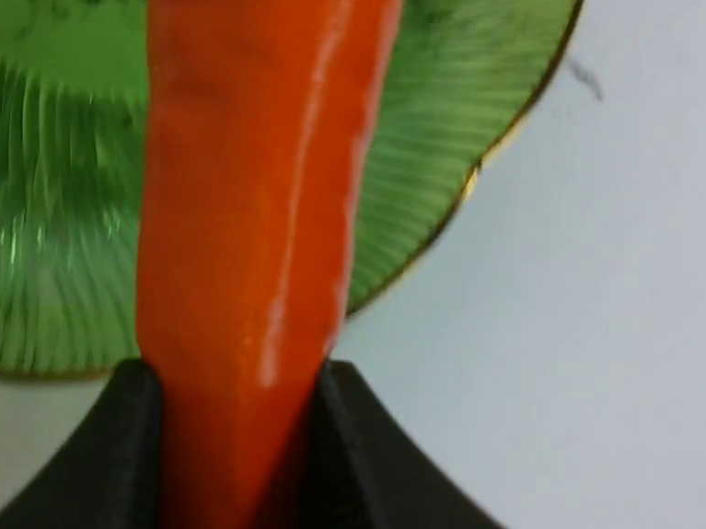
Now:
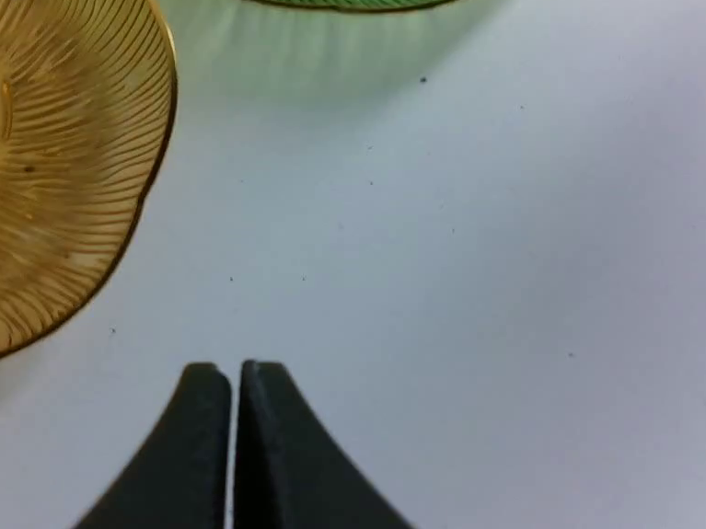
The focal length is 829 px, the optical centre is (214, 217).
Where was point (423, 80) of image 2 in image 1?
hidden
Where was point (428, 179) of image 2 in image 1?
hidden
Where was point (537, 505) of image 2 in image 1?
out of view
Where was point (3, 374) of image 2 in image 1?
out of view
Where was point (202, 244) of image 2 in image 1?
out of view
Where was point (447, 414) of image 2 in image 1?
out of view
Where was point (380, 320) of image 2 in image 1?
out of view
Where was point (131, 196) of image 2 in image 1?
out of view
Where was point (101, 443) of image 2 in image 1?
out of view
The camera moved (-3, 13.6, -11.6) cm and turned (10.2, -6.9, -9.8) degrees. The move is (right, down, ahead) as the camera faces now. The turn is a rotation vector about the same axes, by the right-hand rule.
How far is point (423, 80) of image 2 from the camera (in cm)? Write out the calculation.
In image 1: hidden, so can't triangulate
Depth by eye ≈ 36.1 cm
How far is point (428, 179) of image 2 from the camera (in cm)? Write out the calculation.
In image 1: hidden, so can't triangulate
Depth by eye ≈ 35.5 cm
